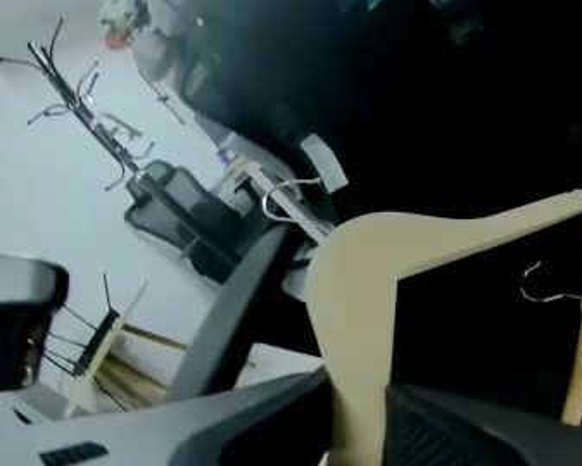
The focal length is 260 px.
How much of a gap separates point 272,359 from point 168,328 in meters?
0.602

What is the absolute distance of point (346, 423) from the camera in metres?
0.093

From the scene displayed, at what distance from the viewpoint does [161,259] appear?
5.078ft

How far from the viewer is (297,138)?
26.07 inches

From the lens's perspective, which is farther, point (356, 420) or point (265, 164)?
point (265, 164)

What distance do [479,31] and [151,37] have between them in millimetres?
597

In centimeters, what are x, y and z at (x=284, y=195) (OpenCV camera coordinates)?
(-3.1, -15.5, 110.1)

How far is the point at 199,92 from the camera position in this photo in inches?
27.58

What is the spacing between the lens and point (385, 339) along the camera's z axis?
0.331 ft

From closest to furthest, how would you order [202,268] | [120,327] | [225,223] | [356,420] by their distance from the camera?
[356,420] < [120,327] < [202,268] < [225,223]

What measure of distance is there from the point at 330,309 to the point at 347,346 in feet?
0.057

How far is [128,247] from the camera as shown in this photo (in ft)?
4.725

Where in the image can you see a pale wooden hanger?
[356, 321]

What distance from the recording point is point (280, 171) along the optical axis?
91.6cm

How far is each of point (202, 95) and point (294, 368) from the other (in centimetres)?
120.2

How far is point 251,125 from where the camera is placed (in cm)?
75.4

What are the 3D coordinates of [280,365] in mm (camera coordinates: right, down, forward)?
(-77, 695, 1308)

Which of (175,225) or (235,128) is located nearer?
(235,128)
